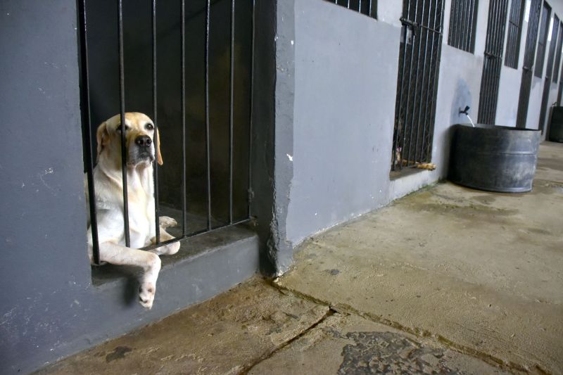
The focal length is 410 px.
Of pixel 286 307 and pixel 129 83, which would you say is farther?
pixel 129 83

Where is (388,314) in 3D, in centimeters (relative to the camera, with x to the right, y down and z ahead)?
(63, 75, 243)

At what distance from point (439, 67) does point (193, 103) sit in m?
3.73

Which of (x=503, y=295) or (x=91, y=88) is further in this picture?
(x=91, y=88)

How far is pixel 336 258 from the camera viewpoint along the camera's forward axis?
10.6 ft

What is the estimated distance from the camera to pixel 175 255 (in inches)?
96.2

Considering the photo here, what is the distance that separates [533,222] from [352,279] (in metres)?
2.63

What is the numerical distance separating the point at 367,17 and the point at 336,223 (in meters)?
1.99

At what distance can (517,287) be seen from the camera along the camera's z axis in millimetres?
2799

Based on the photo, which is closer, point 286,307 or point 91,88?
point 286,307

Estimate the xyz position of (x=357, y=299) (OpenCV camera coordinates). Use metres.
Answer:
(0.48, 0.71, 2.60)

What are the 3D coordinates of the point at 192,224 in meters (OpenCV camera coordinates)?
(-0.69, 0.29, 3.21)

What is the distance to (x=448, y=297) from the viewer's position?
264cm

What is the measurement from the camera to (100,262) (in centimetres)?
212

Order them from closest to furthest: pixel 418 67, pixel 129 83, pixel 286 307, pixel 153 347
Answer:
1. pixel 153 347
2. pixel 286 307
3. pixel 129 83
4. pixel 418 67

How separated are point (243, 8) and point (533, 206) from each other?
14.0ft

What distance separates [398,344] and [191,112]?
225 cm

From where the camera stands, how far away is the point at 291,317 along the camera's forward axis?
239cm

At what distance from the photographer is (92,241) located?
2107 millimetres

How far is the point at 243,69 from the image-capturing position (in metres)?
2.86

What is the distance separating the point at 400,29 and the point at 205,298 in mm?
3614

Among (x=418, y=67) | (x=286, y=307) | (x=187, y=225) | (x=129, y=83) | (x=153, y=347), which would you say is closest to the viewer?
(x=153, y=347)

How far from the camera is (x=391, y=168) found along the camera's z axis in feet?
18.0
